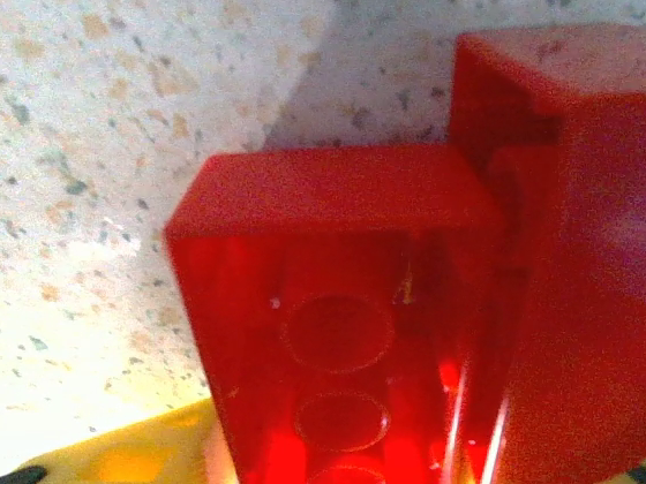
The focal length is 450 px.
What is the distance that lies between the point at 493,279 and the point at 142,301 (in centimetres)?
5.8

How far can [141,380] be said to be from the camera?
8.8 centimetres

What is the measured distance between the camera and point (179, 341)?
8.2 centimetres

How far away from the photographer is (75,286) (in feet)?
0.249

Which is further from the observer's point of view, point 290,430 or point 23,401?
point 23,401

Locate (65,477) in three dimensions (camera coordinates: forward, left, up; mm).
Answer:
(60, 35, -32)

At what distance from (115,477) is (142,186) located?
0.046 meters

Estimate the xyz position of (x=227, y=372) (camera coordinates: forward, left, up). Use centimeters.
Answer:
(5.9, 1.2, -1.7)

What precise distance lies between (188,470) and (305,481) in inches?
0.76

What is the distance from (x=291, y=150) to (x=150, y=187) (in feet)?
0.071

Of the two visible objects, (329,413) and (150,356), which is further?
(150,356)

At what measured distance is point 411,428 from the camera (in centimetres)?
6.5

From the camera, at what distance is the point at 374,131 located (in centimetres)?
6.1

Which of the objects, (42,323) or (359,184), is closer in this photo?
(359,184)

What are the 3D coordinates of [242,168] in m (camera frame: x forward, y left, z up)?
(0.058, 0.010, 0.009)

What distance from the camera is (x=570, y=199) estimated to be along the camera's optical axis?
0.039 metres

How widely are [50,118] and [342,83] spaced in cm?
4.0

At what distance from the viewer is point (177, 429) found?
7.5 centimetres

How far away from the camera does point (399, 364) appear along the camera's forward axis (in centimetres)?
6.0

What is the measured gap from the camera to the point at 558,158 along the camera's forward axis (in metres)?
0.038
